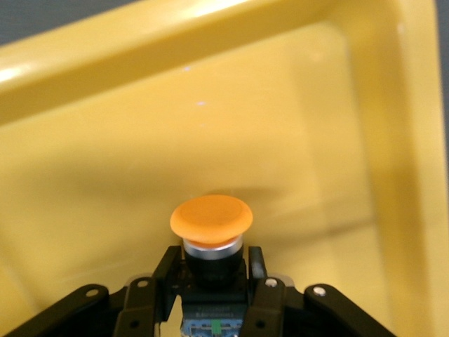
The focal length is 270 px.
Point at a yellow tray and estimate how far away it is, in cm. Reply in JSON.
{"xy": [297, 108], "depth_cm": 14.3}
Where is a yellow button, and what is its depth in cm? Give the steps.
Location: (212, 219)
Endpoints: (170, 219), (252, 219)
Span in pixels = 252 - 170 = 82 px
Real span ≈ 3.7 cm
Distance = focal length · real span / span in pixels = 270 · 3.7 / 82 = 12.2 cm
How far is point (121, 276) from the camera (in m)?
0.164
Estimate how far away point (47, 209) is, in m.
0.148
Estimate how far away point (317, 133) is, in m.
0.147
